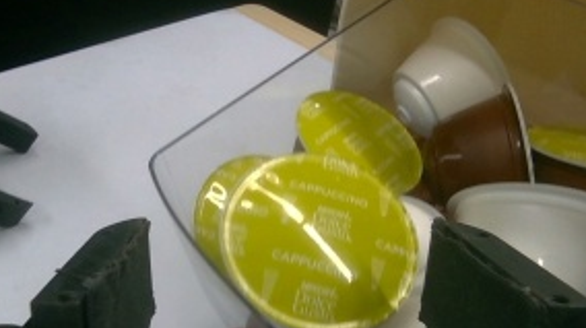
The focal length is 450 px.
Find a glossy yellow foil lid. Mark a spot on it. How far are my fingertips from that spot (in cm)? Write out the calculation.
Where the fingertips would meet: at (282, 242), depth ≈ 11.2 cm
Glossy yellow foil lid: at (318, 242), depth ≈ 12.3 cm
Forward = object depth − fingertip depth = 12.3 − 11.2 = 1.1 cm
Right of the fingertips ≈ 1.1 cm
Down from the fingertips ≈ 0.1 cm
Total distance = √(forward² + right² + down²) = √(1.1² + 1.1² + 0.1²) = 1.6 cm
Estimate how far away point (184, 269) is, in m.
0.29
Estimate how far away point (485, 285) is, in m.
0.08
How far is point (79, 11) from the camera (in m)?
0.56
